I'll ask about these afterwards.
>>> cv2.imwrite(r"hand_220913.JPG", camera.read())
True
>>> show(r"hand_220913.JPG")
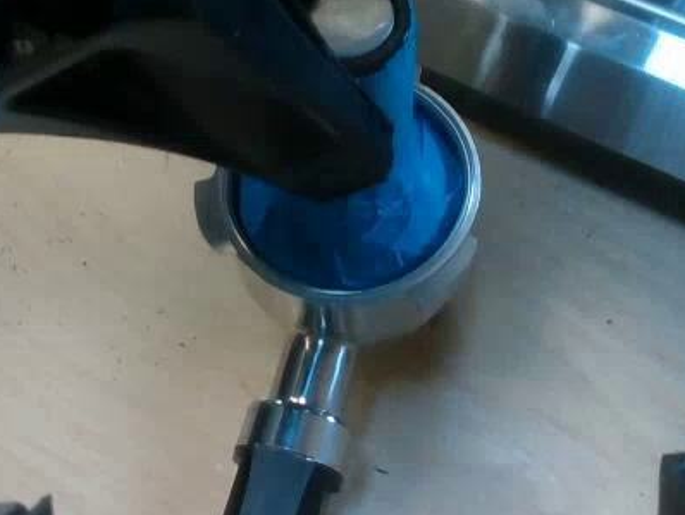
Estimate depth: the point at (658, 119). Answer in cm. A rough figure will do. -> 27 cm
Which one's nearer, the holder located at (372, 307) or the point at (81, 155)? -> The holder located at (372, 307)
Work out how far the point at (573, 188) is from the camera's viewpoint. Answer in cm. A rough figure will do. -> 31 cm
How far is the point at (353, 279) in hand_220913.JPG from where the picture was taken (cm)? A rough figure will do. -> 23 cm
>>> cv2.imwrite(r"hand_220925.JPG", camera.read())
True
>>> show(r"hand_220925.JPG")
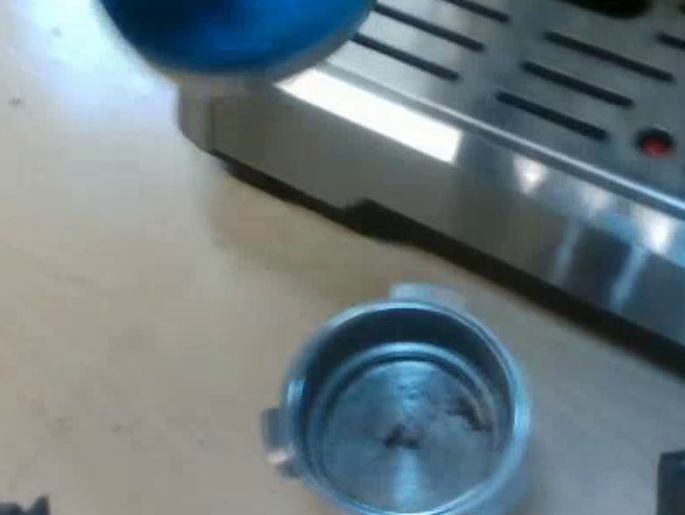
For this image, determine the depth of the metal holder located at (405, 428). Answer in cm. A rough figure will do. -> 26 cm
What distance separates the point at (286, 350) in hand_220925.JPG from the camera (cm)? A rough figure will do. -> 34 cm
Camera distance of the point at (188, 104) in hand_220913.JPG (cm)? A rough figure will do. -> 17 cm
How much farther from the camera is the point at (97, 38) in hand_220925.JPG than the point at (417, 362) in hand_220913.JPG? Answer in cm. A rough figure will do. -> 16 cm
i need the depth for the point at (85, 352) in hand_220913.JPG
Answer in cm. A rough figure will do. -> 29 cm
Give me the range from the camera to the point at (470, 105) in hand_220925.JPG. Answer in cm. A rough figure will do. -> 32 cm
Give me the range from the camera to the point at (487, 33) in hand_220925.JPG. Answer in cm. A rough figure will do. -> 34 cm
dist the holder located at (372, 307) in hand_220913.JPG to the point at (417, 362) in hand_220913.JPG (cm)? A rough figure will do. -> 6 cm
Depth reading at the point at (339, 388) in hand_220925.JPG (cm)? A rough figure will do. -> 26 cm
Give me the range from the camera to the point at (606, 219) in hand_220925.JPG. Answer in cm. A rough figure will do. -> 29 cm
